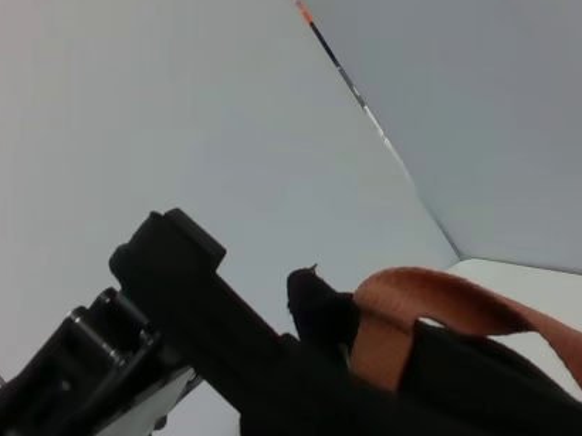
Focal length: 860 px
1. Is the spot at 73,385 nearer to the camera than the spot at 281,149, or the other way round? Answer in JSON.
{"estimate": "spot at 73,385"}
2. What's the spatial distance between the spot at 37,423 and the spot at 493,227? Measure in cm. Answer in JSON.
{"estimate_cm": 61.8}
3. How far back from the lens is the spot at 493,227? Measure in cm. Answer in JSON.
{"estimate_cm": 76.4}
4. Tell me if the spot at 104,352 is beyond 40cm from the camera. Answer in JSON.
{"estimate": false}
5. Give me the depth of the spot at 22,61. Measure in cm. Answer in JSON.
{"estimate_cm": 70.7}
6. What's the camera depth reading for the spot at 234,257? Measure in cm. Answer in JSON.
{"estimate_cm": 78.5}
7. What depth does the camera see the spot at 37,423 at? Measure in cm. Answer in JSON.
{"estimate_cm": 19.4}
8. Estimate the distance that separates the spot at 22,61 and the spot at 73,385. Measure in cm. Answer in JSON.
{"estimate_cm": 56.5}
